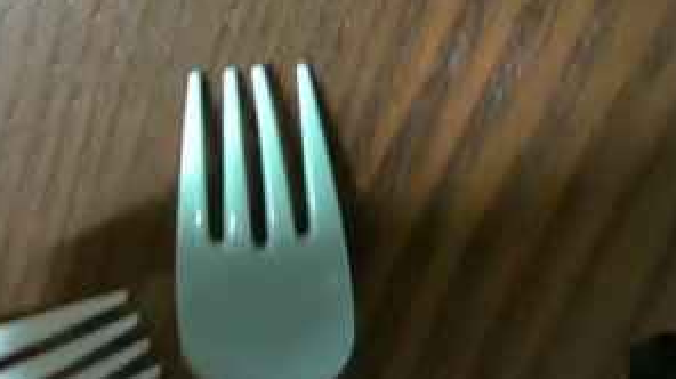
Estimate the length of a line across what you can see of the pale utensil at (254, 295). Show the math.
Real size ≈ 2.7 cm
Edge pixels: (176, 302), (349, 287)
Size in the image = √((349 - 176)² + (302 - 287)²) = 174 px
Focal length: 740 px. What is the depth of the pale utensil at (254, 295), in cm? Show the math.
Depth = focal length · real size / size in the image = 740 · 2.7 / 174 = 11.5 cm
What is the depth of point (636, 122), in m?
0.114
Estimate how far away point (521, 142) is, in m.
0.115
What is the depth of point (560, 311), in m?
0.126
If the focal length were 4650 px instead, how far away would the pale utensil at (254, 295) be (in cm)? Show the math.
Depth = focal length · real size / size in the image = 4650 · 2.7 / 174 = 72.2 cm
